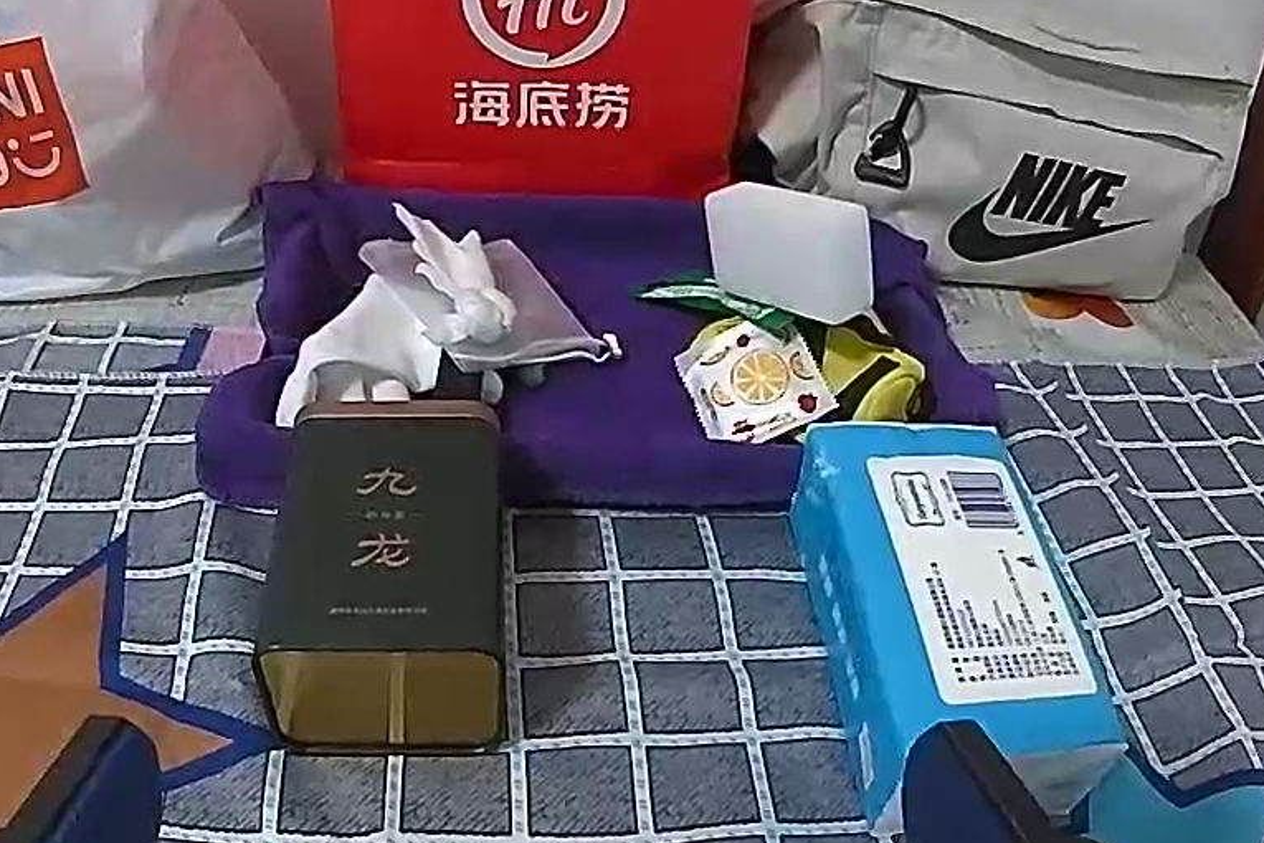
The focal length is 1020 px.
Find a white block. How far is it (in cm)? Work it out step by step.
Position in the image: (782, 250)
Edges: (778, 306), (799, 192)
Size in pixels = √((799 − 778)² + (306 − 192)²) = 116 px
Physical size ≈ 5.4 cm
Depth = focal length × physical size / size in pixels = 1020 × 5.4 / 116 = 47.5 cm
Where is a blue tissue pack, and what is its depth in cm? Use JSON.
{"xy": [939, 585], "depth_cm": 33.8}
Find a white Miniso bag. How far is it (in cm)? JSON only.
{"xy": [75, 123], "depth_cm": 43.9}
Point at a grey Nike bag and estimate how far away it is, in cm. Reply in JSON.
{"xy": [1048, 144], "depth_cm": 53.3}
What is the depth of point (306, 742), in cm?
34.5
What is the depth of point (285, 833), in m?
0.319
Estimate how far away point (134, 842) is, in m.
0.101
